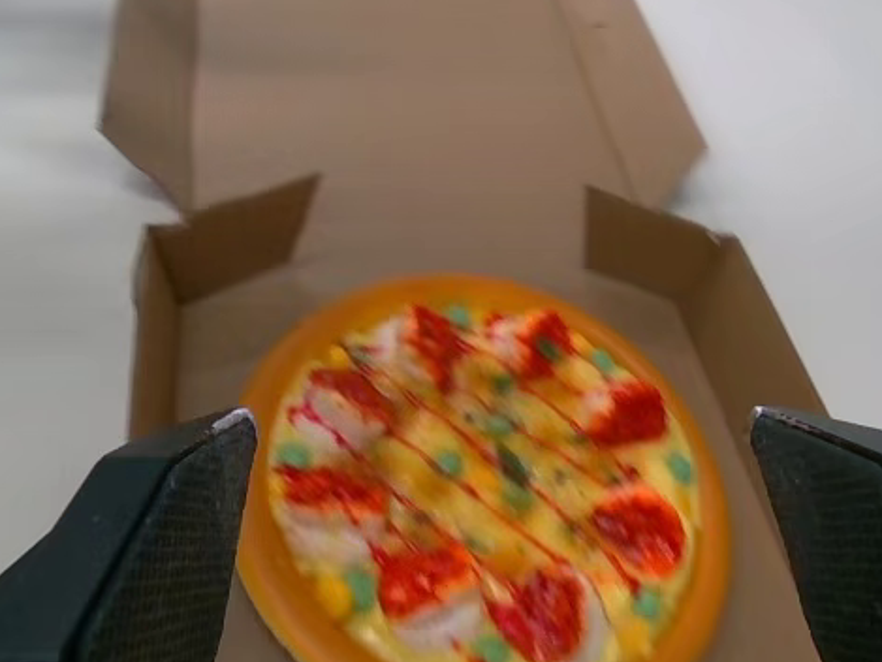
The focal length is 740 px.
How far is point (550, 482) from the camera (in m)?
0.241
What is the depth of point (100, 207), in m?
0.292
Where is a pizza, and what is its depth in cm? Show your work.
Pixel: (484, 489)
Opposite edges: (269, 503), (698, 503)
Span in the image = 698 - 269 = 429 px
Real span ~ 13.8 cm
Depth = focal length * real span / span in the image = 740 * 13.8 / 429 = 23.8 cm
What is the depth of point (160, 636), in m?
0.069
